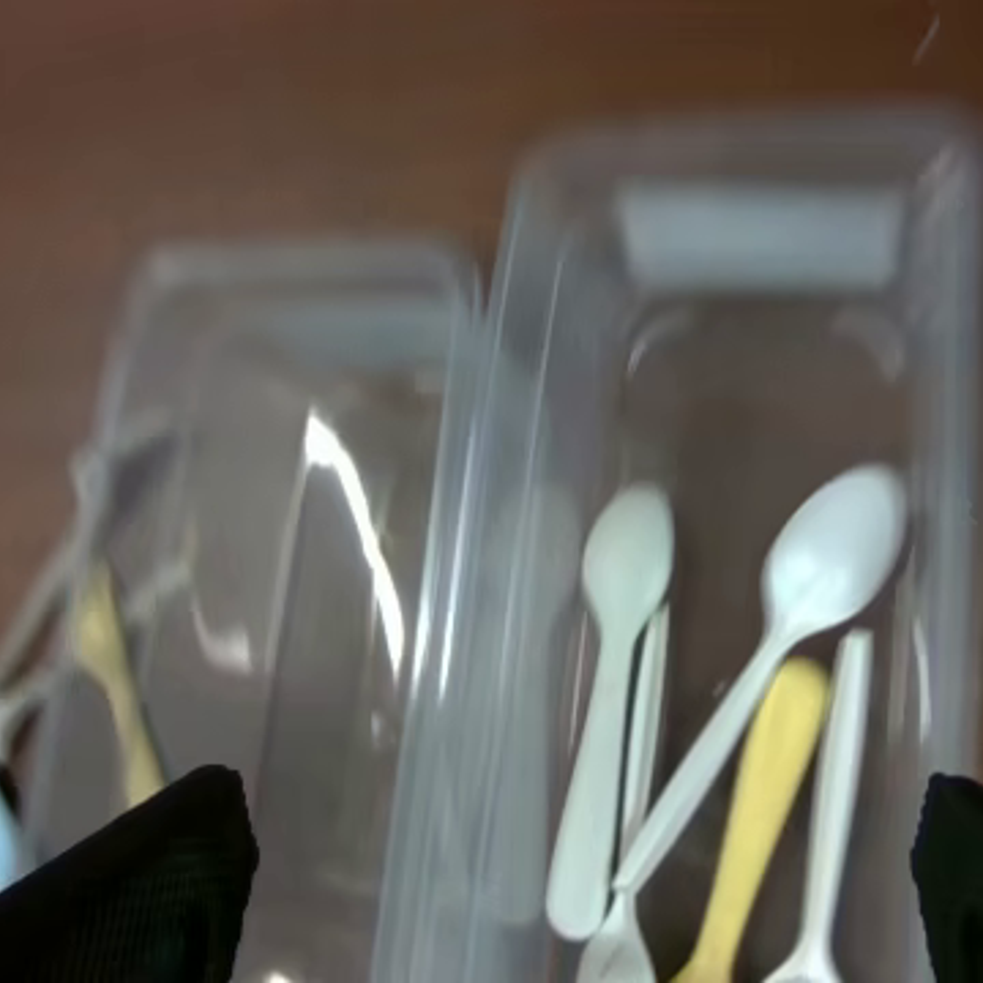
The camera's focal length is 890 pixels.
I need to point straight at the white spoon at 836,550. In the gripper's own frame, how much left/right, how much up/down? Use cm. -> Right by 8.7 centimetres, down by 7.5 centimetres.
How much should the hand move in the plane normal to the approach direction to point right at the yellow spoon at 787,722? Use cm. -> Right by 6.9 centimetres, down by 12.5 centimetres.
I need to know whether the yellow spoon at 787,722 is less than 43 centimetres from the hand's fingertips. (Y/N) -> Y.
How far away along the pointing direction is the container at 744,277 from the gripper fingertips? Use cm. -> 26.2 centimetres.
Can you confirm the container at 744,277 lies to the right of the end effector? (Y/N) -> Y.
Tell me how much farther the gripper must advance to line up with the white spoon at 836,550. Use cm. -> 19.8 centimetres.
